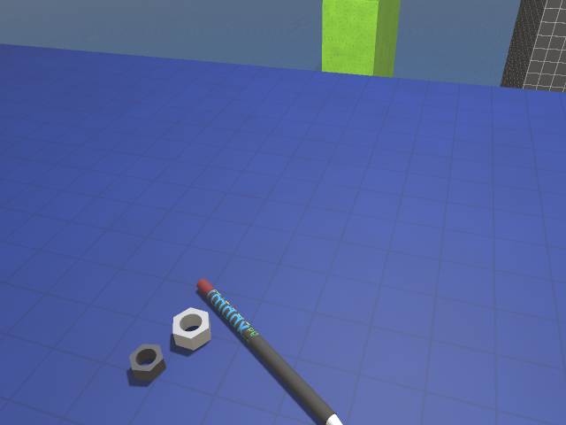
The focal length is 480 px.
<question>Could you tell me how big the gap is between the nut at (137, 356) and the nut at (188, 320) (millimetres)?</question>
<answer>9 millimeters</answer>
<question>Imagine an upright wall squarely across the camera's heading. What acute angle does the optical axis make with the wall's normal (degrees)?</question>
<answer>37 deg</answer>
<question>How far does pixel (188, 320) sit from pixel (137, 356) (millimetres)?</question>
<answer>34 millimeters</answer>
